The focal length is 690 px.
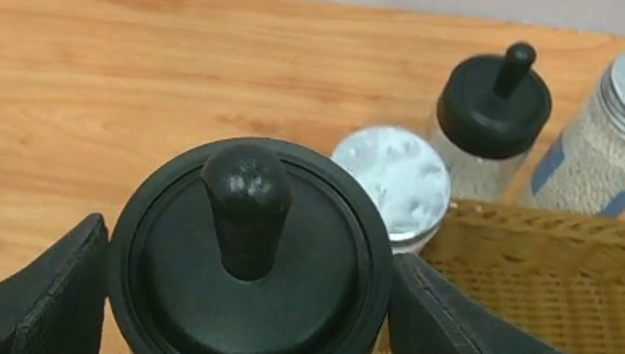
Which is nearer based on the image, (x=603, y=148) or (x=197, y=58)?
(x=603, y=148)

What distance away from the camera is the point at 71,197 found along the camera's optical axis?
46.4cm

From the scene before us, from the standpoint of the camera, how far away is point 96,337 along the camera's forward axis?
9.6cm

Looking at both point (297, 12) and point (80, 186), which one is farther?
point (297, 12)

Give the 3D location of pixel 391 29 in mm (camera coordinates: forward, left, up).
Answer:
(571, -63, 120)

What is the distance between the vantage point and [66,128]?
0.492 m

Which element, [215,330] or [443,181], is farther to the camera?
[443,181]

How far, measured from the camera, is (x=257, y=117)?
1.686ft

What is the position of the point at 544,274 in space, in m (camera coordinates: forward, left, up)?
(0.463, -0.151, -0.064)

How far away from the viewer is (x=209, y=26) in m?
0.554

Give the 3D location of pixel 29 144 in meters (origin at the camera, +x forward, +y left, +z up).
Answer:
(0.481, 0.202, 0.023)

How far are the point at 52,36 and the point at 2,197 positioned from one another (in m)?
0.146

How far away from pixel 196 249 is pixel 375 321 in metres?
0.036

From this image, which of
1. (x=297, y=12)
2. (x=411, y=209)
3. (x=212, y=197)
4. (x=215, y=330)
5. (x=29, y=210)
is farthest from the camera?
(x=297, y=12)

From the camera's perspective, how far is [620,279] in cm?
46.1

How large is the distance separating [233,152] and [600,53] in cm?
54.9

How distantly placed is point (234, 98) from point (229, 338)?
412 mm

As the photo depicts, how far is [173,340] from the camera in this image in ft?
0.403

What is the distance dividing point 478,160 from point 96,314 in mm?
338

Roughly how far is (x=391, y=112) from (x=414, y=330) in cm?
41.7

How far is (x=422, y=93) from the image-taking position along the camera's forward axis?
541mm

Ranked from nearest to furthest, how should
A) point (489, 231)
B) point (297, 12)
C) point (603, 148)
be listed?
point (603, 148)
point (489, 231)
point (297, 12)

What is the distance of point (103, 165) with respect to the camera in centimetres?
48.0
